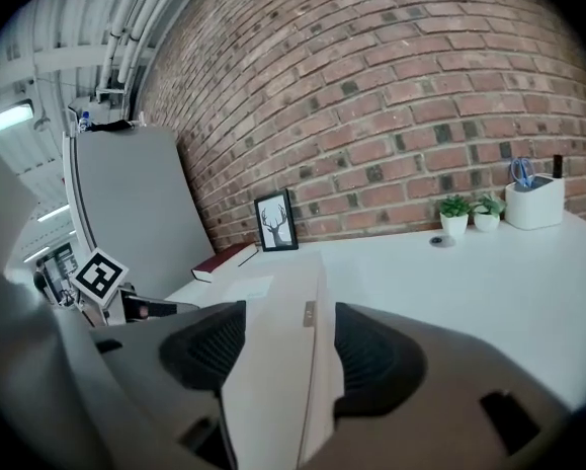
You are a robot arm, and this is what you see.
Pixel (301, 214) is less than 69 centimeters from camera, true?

yes

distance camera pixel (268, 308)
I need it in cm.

Estimated at 18.9 centimeters.

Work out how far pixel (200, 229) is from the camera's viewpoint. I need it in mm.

Looks like 728 millimeters.

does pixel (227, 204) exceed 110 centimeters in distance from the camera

no

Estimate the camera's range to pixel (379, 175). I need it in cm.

Somewhere near 34.9 centimeters.

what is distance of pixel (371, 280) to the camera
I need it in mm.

263 millimeters.

